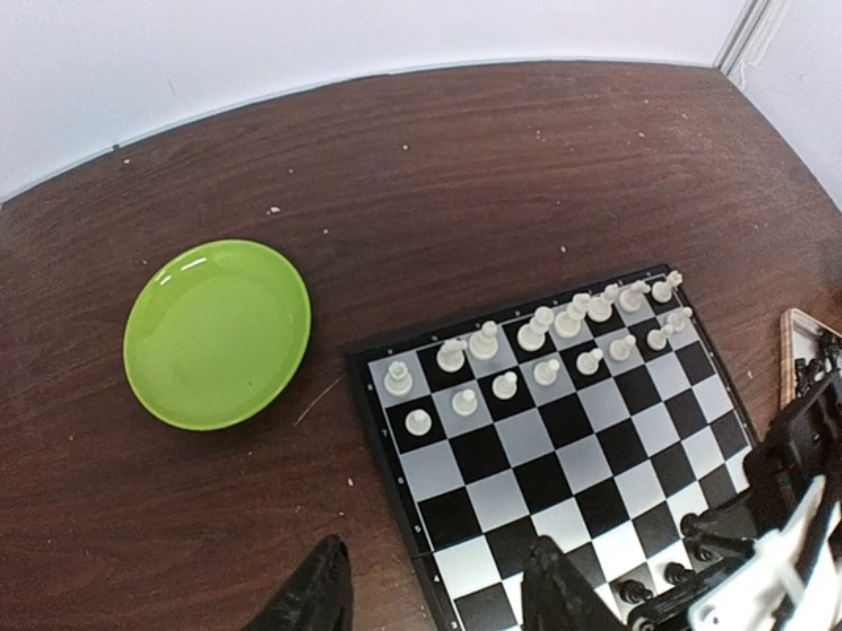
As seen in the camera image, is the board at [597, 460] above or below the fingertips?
Above

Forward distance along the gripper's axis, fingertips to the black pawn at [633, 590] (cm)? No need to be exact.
8 cm

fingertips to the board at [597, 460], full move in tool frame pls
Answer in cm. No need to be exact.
Right 11 cm, down 11 cm and forward 15 cm

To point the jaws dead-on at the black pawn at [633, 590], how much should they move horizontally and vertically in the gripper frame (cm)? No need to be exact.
Right 13 cm and down 16 cm

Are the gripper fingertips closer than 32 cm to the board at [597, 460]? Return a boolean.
True

